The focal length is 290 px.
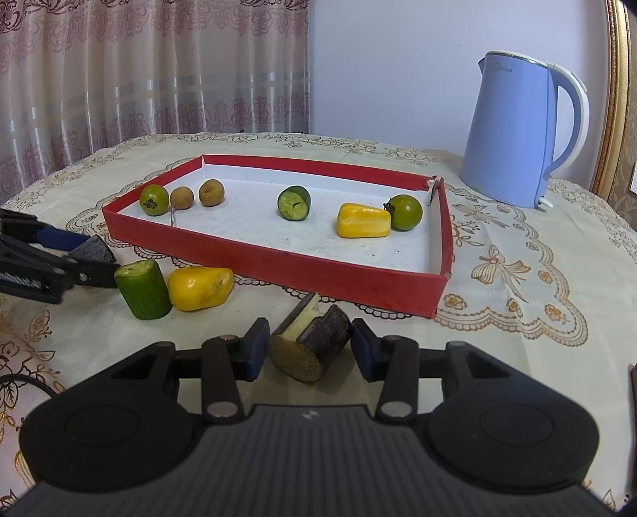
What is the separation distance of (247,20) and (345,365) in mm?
1335

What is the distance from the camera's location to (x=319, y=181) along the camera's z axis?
0.355 metres

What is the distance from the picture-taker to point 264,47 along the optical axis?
106.0cm

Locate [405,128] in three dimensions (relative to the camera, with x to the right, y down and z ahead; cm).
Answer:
(38.5, -49.9, 108.3)

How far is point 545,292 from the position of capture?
7.92 inches

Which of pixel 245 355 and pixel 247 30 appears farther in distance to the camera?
pixel 247 30

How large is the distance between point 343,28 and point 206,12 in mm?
585

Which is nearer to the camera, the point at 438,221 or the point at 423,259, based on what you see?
the point at 423,259

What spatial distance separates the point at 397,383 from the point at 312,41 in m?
1.472

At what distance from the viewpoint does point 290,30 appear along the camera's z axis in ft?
3.568

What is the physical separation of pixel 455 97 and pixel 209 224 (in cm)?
103.1

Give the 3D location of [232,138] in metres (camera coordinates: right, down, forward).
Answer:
(-0.176, -0.260, 0.626)

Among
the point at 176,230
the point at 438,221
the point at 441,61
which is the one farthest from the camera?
the point at 441,61

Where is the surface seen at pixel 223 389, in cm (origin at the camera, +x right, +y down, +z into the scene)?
(-2.1, 3.3, 6.4)

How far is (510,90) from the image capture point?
11.88 inches

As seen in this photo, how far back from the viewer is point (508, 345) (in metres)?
0.157

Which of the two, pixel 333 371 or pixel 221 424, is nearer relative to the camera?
pixel 221 424

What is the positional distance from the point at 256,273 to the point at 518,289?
21.7 cm

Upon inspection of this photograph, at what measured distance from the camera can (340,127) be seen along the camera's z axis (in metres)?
1.269

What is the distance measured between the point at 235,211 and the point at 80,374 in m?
0.223

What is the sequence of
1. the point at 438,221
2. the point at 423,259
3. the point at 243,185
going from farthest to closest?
the point at 243,185 → the point at 438,221 → the point at 423,259

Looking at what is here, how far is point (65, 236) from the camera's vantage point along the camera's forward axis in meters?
0.192

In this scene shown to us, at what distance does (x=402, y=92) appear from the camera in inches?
39.95
